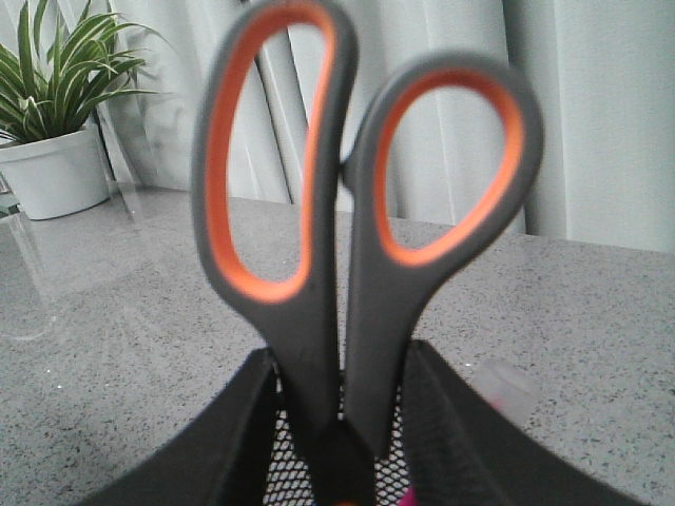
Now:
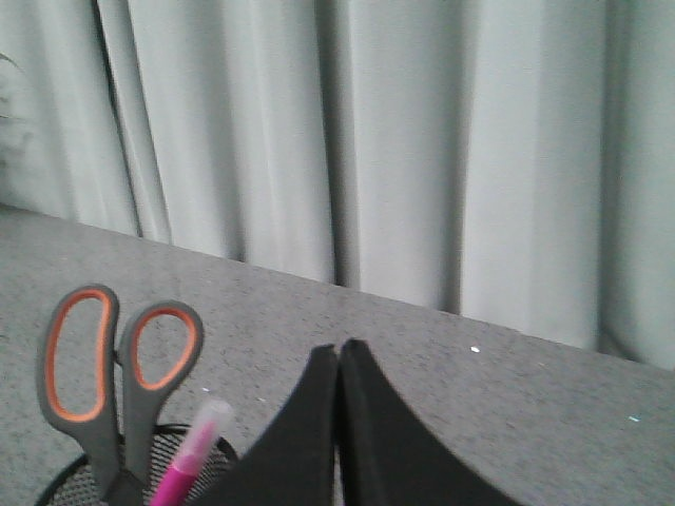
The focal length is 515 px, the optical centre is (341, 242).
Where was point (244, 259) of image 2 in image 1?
[407, 218]
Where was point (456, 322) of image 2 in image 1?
out of view
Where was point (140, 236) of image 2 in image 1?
[291, 204]
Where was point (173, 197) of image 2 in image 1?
hidden
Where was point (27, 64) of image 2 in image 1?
[176, 35]
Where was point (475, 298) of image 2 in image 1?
out of view
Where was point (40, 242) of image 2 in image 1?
hidden
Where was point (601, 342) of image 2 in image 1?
out of view
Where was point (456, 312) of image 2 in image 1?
out of view
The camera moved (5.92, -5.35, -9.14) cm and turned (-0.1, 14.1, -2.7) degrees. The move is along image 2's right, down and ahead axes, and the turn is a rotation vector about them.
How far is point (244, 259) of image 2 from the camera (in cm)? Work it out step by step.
Same point in image 1: (407, 218)
Lens distortion: small
Without the rotation = (407, 218) rotated by (0.1, -14.1, 2.7) degrees = (281, 217)
Disparity in y = 217 − 259 = -42 px
Pixels from centre = 217 − 242 = -25 px
Depth = (focal length × move down − pixels from centre × move ahead) / disparity = (515 × (-5.35) − (-25) × (-9.14)) / (-42) = (-2755.25 − 228.5) / (-42) = -2983.75 / (-42) = 71.0 cm
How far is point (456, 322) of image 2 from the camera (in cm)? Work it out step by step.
Same point in image 1: out of view, so can't triangulate
Depth by eye ≈ 53.2 cm
